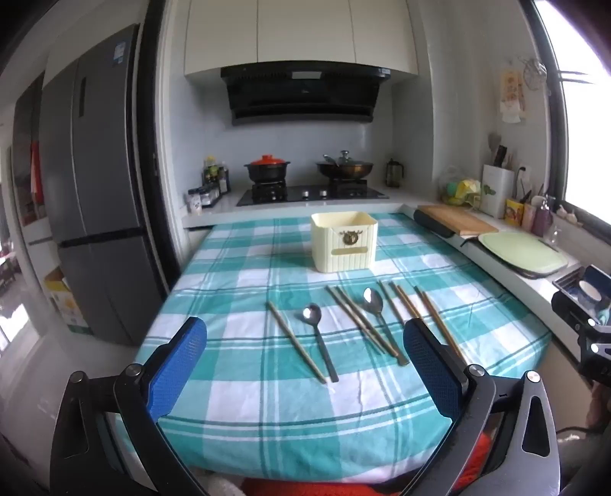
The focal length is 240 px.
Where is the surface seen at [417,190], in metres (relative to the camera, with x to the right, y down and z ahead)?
(0.675, -0.366, 1.244)

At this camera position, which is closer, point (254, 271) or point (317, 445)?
point (317, 445)

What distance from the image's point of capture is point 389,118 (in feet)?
4.517

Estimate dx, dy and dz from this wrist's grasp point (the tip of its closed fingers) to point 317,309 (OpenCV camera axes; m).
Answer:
(0.027, 0.075, 0.320)

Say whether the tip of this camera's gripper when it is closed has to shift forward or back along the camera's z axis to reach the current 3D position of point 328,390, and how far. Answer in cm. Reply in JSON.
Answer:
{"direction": "forward", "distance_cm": 17.0}

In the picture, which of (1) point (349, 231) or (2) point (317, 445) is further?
(1) point (349, 231)

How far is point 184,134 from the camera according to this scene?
96.3 cm

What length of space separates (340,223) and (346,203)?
15.50 inches

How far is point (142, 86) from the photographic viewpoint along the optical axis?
61.6 cm

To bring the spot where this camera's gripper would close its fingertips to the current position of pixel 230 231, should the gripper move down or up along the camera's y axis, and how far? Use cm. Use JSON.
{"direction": "up", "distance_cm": 12.1}

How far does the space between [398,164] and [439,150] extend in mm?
368

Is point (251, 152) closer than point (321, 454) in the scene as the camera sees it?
No

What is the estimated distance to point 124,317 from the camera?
42.86 inches

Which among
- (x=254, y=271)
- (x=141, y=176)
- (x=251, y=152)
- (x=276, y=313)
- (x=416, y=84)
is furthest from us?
(x=251, y=152)

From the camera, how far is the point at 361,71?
3.068 ft

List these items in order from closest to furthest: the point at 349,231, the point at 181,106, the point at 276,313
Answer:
the point at 276,313 → the point at 349,231 → the point at 181,106

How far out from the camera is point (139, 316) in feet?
3.585

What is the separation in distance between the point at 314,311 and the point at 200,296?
0.282 metres

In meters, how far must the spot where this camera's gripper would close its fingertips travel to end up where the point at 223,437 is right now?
0.247

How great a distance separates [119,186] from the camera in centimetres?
79.7

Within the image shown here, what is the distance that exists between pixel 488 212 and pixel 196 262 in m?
1.292

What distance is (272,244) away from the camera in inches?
31.21

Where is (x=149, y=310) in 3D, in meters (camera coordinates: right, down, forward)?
(-0.851, 0.322, 1.078)

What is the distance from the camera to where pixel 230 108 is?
114.7cm

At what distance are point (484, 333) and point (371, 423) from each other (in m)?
0.303

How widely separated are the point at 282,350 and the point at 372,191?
3.643ft

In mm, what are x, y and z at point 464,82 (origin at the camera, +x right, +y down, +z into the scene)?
(867, -920, 791)
